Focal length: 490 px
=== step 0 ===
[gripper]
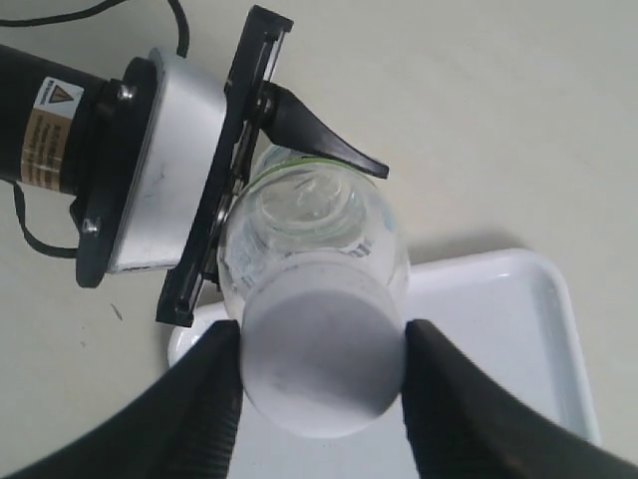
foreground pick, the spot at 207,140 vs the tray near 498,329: spot at 207,140
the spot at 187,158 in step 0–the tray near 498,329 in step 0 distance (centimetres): 24.8
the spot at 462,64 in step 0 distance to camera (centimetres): 33.8
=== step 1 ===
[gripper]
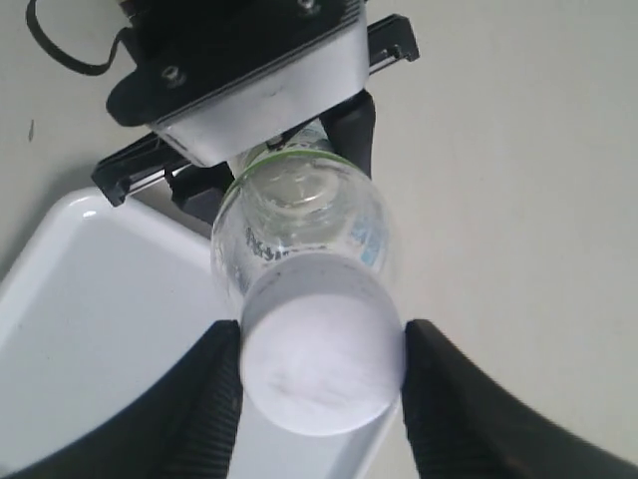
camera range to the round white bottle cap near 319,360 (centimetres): 9.6
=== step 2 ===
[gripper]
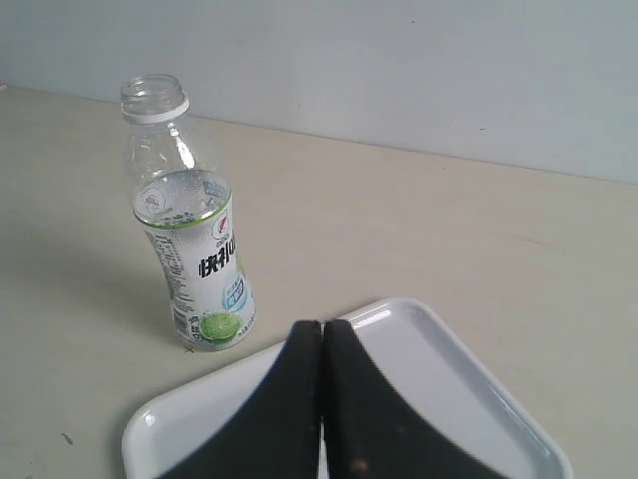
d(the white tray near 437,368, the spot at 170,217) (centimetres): 23.2
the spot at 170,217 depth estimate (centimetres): 32.7
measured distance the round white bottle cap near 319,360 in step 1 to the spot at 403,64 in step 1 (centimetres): 30.4
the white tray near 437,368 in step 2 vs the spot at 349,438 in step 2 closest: spot at 349,438 in step 2
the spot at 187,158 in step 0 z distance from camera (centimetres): 15.9
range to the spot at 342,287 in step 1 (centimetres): 10.9
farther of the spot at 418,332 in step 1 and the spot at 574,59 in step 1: spot at 574,59 in step 1
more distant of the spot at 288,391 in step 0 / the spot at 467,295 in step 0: spot at 467,295 in step 0
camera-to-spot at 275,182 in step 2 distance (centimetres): 60.5
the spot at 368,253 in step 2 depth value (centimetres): 49.3
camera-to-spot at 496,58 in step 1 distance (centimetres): 37.4
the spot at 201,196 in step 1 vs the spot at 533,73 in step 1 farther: spot at 533,73 in step 1
